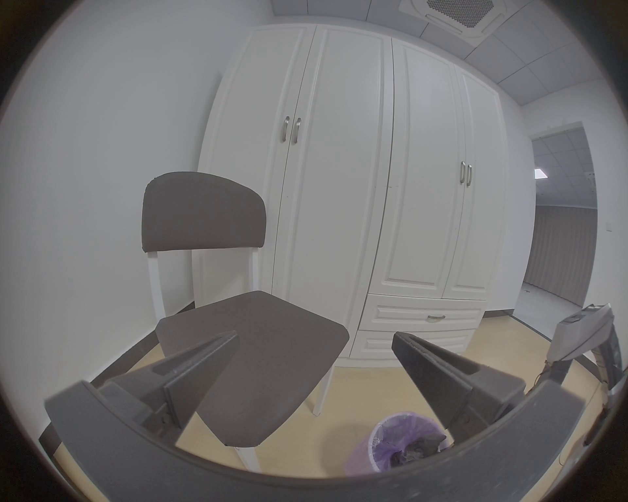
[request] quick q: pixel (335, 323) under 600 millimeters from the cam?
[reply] Yep
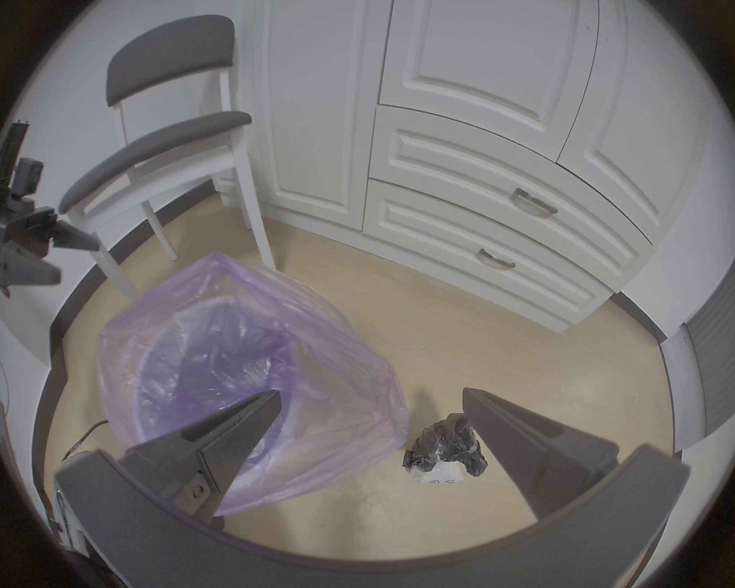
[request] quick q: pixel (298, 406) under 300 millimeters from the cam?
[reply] Yep
